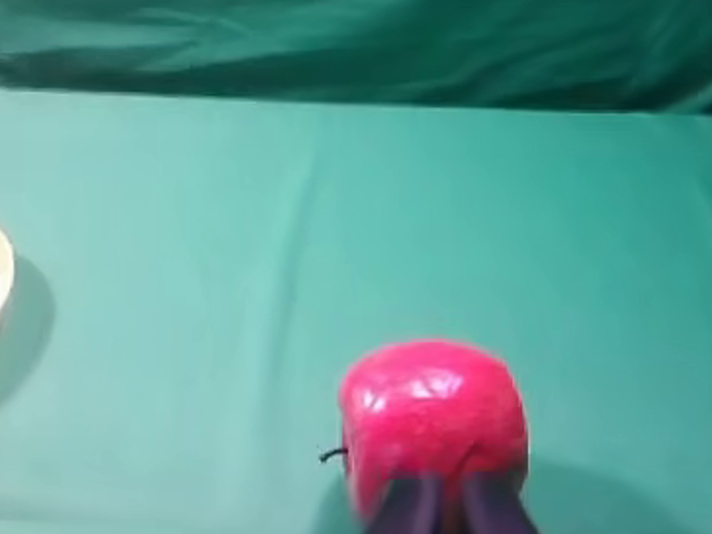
Of the two, point <280, 292> and point <607, 515>, which one is farther back? Answer in a sentence.

Comparing point <280, 292> with point <607, 515>, the object at greater depth is point <280, 292>.

checking depth order, point <245, 446> or the apple at <429, 427> nearer the camera? Answer in a sentence.

Looking at point <245, 446> and the apple at <429, 427>, what sits nearer the lens is the apple at <429, 427>.

point <546, 364> or point <210, 71> nearer to camera
Answer in a sentence.

Point <546, 364> and point <210, 71> differ in depth, and the closer of them is point <546, 364>.

distance from camera to point <89, 335>? (in inches) Tell me briefly.

The distance from the camera to point <89, 335> is 19.6 inches.

Please report the distance between the lens and point <472, 284>. (in inches) Tell me briefly.

From the lens, point <472, 284> is about 20.1 inches away.

distance the apple at <429, 427> and point <607, 515>
(in inches) Answer in a sentence.

The distance separating the apple at <429, 427> and point <607, 515> is roughly 4.0 inches.

What is the Euclidean distance between point <210, 71> and point <245, 446>? (in inches) Answer in a sentence.

The direct distance between point <210, 71> and point <245, 446> works out to 14.4 inches.

